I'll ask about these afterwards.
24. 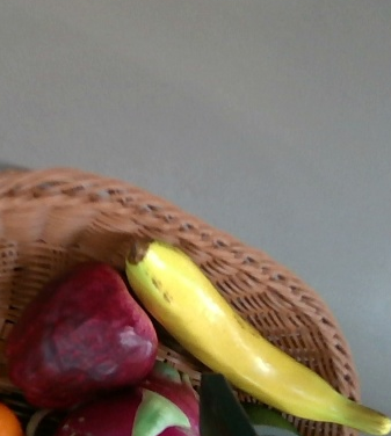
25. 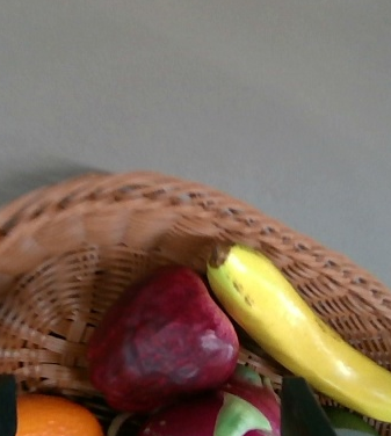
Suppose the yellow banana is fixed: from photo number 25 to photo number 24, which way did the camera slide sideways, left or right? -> Right.
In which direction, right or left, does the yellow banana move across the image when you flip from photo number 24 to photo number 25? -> Right.
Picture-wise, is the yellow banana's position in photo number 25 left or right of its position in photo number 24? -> Right.
